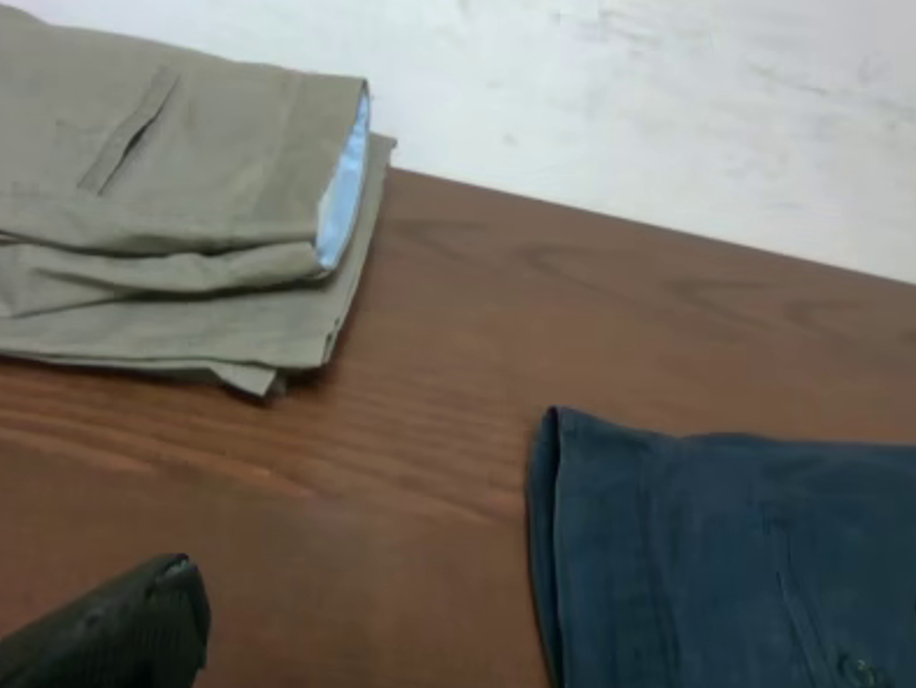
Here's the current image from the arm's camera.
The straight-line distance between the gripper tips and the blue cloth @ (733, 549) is 26 cm.
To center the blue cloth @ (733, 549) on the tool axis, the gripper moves 7 cm right and 17 cm down.
